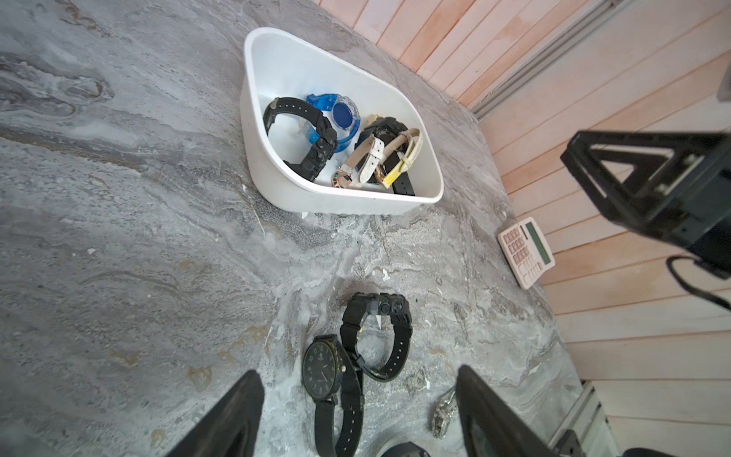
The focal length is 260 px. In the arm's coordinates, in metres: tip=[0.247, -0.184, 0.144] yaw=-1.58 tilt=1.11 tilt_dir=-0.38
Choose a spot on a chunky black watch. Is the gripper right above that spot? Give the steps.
Chunky black watch: at (364, 303)
Where the gripper would land: (253, 383)
Gap right in the picture ≈ 0.073 m
Gap up in the picture ≈ 0.058 m
Picture right, in the arm's axes = (cos(yaw), sin(yaw)) = (cos(-1.58), sin(-1.58)) = (-0.009, -1.000)
Picture up, in the arm's axes = (-sin(yaw), cos(yaw)) = (1.000, -0.009)
Move = gap right × picture right + gap up × picture up = 0.073 × (-0.009, -1.000) + 0.058 × (1.000, -0.009) = (0.057, -0.074) m
Target = tip + move = (0.247, -0.184) + (0.057, -0.074) = (0.304, -0.258) m
Length of the move = √(0.057² + (-0.074)²) = 0.093 m
Lined up (within 0.02 m)? 0.093 ≥ 0.02, so no
